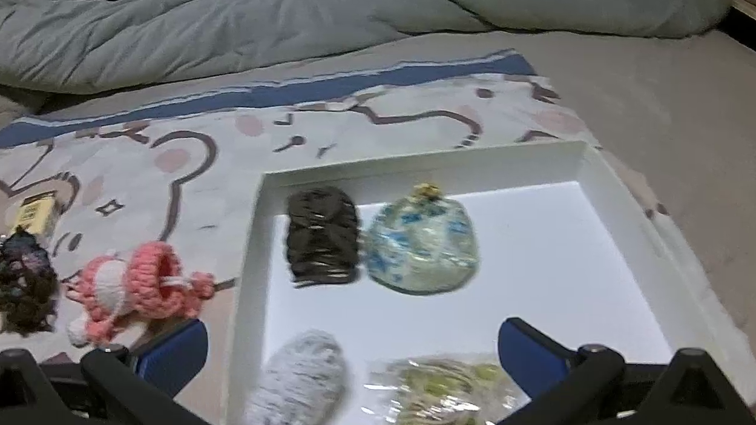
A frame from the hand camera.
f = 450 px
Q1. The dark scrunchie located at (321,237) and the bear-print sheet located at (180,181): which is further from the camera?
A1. The bear-print sheet.

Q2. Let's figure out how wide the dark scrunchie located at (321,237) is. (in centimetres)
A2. 5.6 cm.

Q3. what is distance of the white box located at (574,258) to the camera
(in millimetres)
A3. 347 mm.

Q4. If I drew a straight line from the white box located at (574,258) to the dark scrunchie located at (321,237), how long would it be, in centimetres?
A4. 21.0 cm.

